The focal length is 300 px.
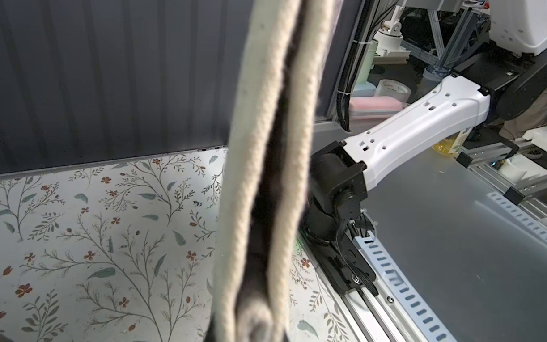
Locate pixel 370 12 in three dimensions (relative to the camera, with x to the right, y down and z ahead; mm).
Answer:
(210, -330, 666)

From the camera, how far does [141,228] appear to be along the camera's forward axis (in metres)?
0.459

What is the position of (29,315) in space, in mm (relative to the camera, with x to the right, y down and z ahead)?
(-290, 160, 341)

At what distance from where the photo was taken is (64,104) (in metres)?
0.498

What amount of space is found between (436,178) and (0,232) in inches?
32.58

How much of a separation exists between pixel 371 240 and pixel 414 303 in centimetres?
10.5

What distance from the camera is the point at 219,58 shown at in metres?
0.582

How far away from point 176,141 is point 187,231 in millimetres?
251

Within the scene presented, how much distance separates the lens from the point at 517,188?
718mm

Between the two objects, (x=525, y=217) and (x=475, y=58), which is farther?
(x=525, y=217)

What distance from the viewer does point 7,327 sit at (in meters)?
0.327

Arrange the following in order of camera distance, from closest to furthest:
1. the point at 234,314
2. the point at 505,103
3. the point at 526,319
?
the point at 234,314, the point at 505,103, the point at 526,319

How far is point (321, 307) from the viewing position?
0.437 metres

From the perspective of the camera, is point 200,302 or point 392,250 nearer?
point 200,302

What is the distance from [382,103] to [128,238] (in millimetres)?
727

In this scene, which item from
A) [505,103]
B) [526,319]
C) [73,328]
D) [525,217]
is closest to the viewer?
[73,328]

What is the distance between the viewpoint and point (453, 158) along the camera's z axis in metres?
0.808

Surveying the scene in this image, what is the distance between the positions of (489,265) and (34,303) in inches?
27.01

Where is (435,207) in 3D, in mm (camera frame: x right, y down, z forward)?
(321, 66, 649)

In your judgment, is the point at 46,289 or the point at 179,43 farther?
the point at 179,43

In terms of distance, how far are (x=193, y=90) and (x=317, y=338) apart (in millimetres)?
459

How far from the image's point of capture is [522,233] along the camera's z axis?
64.5 cm

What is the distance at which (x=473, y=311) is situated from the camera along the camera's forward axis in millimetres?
487
